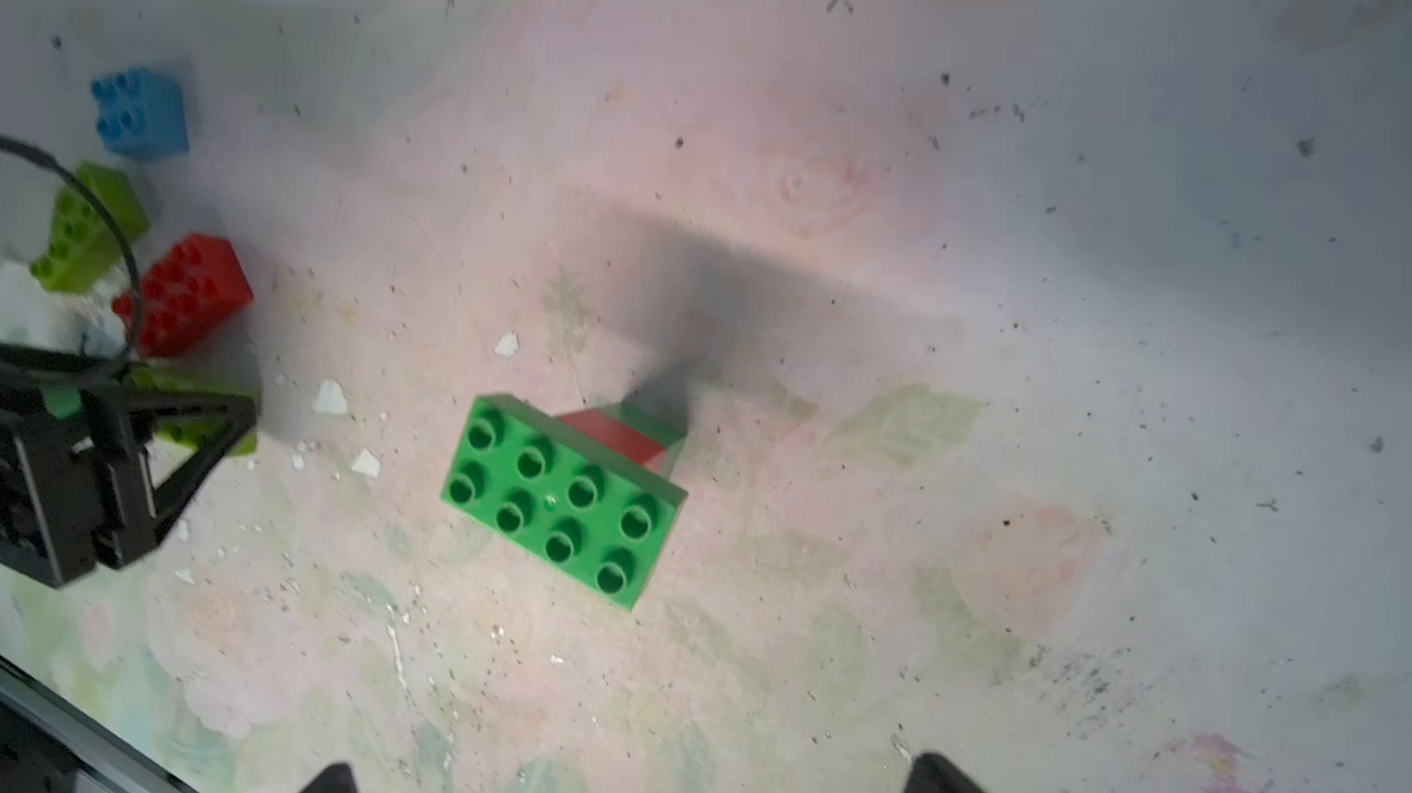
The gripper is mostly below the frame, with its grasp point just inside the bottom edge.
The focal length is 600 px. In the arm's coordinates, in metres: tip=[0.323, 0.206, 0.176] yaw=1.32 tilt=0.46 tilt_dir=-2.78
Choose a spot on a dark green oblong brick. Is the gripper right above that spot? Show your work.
Dark green oblong brick: at (560, 498)
Going straight down, the gripper lands at: (728, 535)
Gap right in the picture: about -0.036 m
Gap up in the picture: about 0.030 m
Picture right, in the arm's axes = (cos(yaw), sin(yaw)) = (cos(1.32), sin(1.32)) = (0.248, 0.969)
Picture up, in the arm's axes = (-sin(yaw), cos(yaw)) = (-0.969, 0.248)
Move = gap right * picture right + gap up * picture up = -0.036 * (0.248, 0.969) + 0.030 * (-0.969, 0.248) = (-0.038, -0.027) m
Target = tip + move = (0.323, 0.206) + (-0.038, -0.027) = (0.285, 0.179) m
Distance to move = sqrt((-0.038)^2 + (-0.027)^2) = 0.047 m
Lined up (within 0.02 m)? 0.047 >= 0.02, so no
